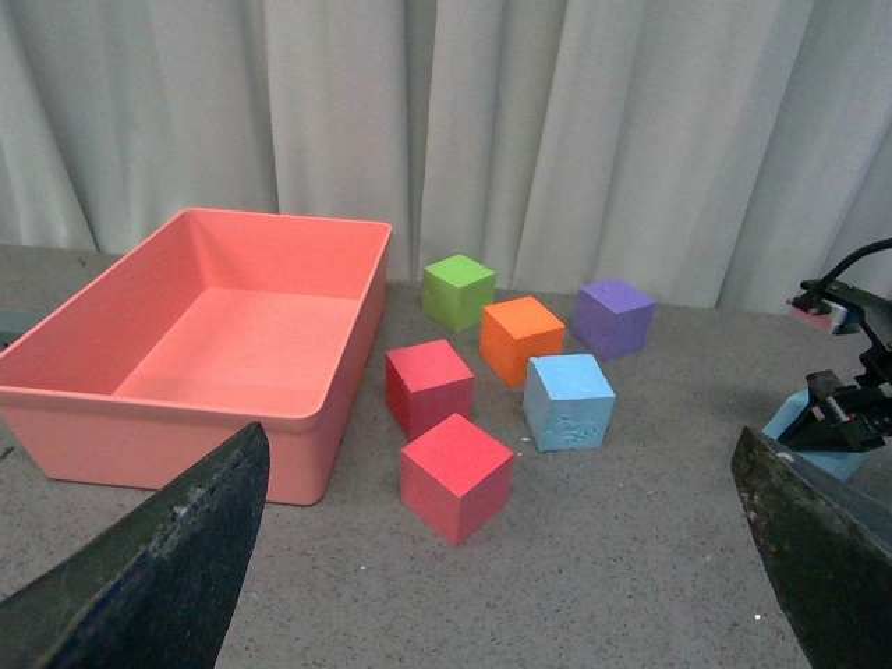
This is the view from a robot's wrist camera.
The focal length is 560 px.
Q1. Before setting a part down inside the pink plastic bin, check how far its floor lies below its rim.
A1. 10.0 cm.

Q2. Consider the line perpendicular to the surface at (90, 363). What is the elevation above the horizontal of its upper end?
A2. 2 deg.

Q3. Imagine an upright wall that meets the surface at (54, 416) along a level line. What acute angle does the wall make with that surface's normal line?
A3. 84 deg.

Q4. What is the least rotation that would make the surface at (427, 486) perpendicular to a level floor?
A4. 0 deg.

